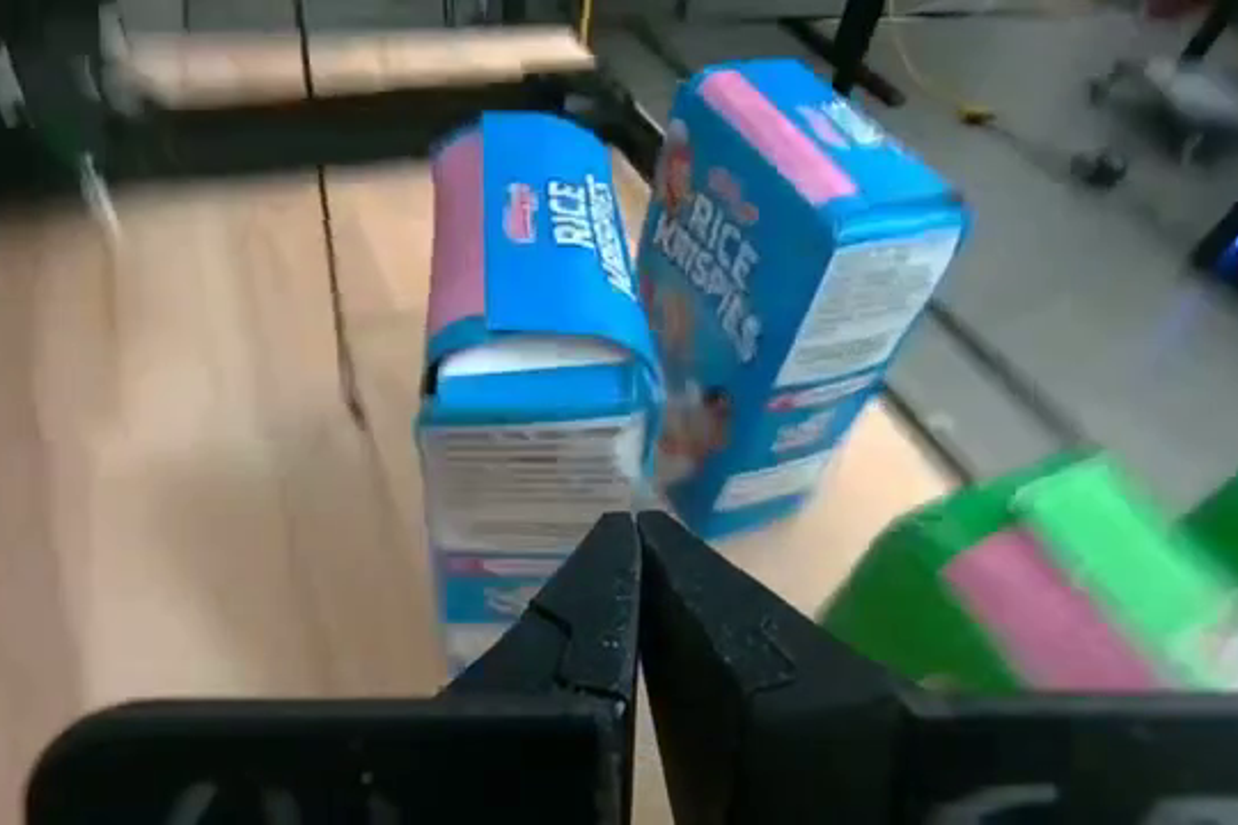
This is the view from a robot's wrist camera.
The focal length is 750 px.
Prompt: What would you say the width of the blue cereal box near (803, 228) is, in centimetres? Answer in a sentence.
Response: Width-wise, the blue cereal box near (803, 228) comes in at 7.8 cm.

